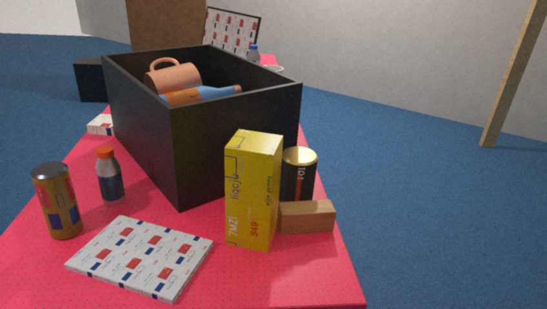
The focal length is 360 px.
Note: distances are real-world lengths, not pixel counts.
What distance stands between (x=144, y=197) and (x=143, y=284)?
0.240m

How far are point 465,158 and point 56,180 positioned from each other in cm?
253.1

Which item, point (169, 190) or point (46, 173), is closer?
point (46, 173)

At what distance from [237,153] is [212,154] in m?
0.165

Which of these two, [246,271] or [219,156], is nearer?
[246,271]

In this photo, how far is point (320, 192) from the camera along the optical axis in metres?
0.800

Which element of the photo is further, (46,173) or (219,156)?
(219,156)

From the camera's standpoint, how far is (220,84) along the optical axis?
1.035 metres

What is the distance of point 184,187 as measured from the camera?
691mm

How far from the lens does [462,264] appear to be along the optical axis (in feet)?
5.233

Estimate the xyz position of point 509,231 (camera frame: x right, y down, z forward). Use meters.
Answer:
(1.186, 0.388, 1.815)

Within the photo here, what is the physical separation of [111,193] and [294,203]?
1.162 ft

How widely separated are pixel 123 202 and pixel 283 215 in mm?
331

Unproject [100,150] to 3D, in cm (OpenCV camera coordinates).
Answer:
(-32.3, -0.8, 67.2)

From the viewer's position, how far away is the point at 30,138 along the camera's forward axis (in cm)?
239.5

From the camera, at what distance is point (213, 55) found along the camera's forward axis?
40.25 inches

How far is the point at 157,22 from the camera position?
2.612 m

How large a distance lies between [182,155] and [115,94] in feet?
1.054

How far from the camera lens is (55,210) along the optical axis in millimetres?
594

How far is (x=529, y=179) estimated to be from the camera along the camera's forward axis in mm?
2270

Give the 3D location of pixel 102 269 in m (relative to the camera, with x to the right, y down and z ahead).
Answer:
(-0.268, 0.180, 0.565)
